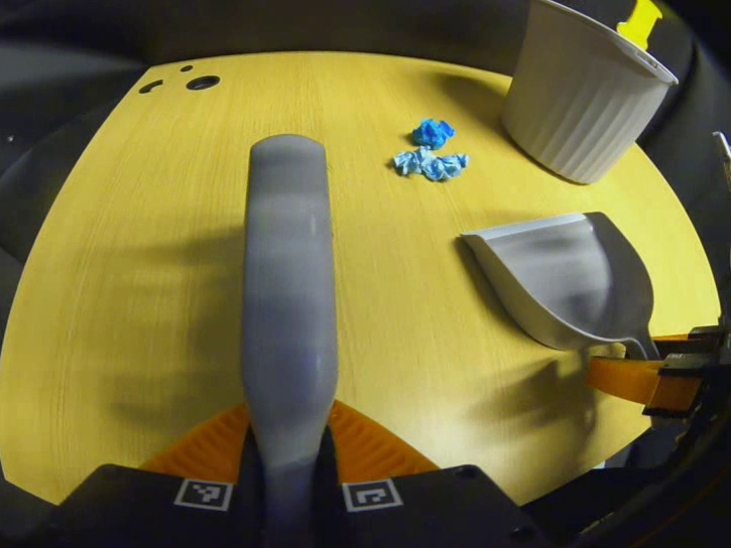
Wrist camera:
I want to know how far the spot at pixel (271, 327) is from the spot at pixel (85, 91). [millimetres] No need to be exact.
=> About 611 mm
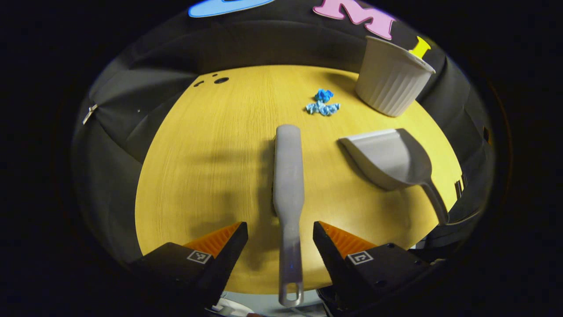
I want to know how far the spot at pixel (350, 130) is from the spot at pixel (216, 241). [millimetres] No need to be exact.
=> About 305 mm
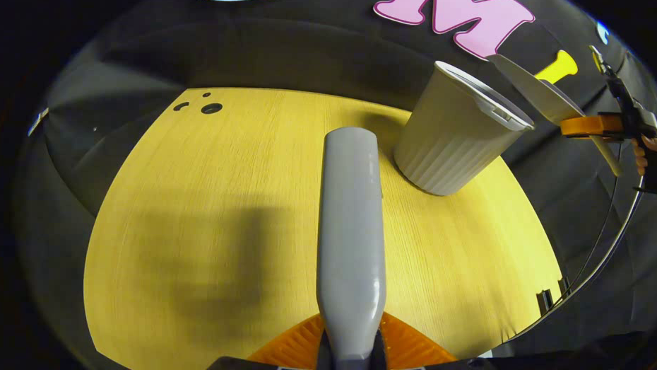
I want to know how far the spot at pixel (497, 321) is from the spot at pixel (354, 85). [millimetres] No need to be exact.
=> About 793 mm
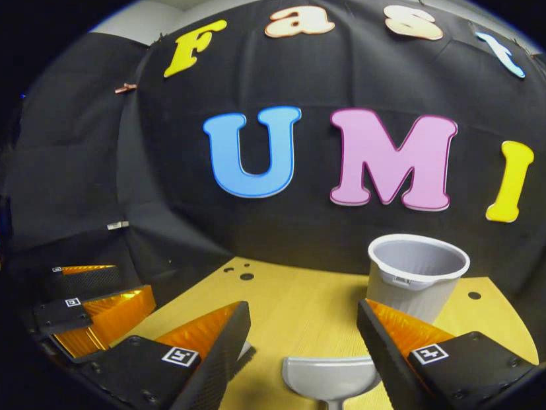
I want to know how far the spot at pixel (445, 156) is from the spot at pixel (412, 178). [millimetres] No need to be exact.
=> About 125 mm
